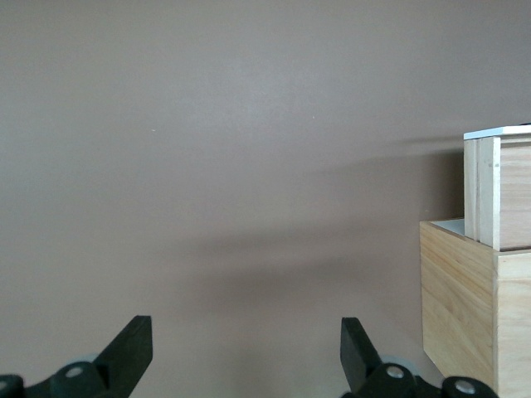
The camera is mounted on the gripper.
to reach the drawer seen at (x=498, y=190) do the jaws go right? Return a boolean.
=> true
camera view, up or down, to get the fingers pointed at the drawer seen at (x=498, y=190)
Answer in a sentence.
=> Seen from the hand camera, aiming at the drawer seen at (x=498, y=190) calls for a shift up.
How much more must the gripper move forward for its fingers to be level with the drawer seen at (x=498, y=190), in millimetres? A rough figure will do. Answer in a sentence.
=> The remaining forward travel before the fingers are even with the drawer seen at (x=498, y=190) is 231 mm.
